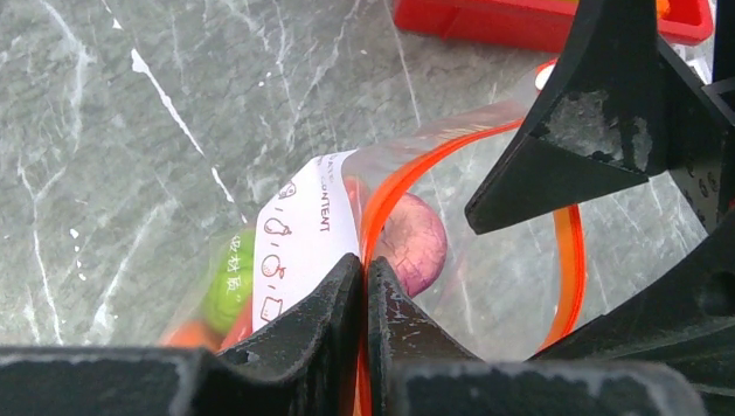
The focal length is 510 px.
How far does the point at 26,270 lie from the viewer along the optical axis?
1.100ft

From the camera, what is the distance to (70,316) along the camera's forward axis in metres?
0.334

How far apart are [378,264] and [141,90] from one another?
0.323 metres

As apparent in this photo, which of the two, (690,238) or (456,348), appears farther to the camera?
(690,238)

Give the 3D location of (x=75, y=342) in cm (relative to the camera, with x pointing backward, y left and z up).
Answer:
(-33.0, 18.9, -8.7)

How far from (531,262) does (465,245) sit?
60mm

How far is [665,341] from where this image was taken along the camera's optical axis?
0.107 meters

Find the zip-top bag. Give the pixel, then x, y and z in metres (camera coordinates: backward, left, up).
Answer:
(497, 271), at (-0.409, -0.106, -0.052)

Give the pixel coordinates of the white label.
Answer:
(299, 235)

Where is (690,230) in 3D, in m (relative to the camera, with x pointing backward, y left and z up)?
(-0.463, -0.305, -0.022)

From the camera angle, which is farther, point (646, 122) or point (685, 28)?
point (685, 28)

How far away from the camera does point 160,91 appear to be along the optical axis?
0.386 meters

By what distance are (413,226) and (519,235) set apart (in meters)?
0.165

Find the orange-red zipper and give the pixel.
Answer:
(570,261)

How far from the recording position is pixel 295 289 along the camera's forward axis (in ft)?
0.586

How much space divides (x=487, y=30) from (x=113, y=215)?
1.107 ft

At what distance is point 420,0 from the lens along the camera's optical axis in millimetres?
382

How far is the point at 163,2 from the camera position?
0.405 meters

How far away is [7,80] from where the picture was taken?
36.3cm

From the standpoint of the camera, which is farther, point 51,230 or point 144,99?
point 144,99
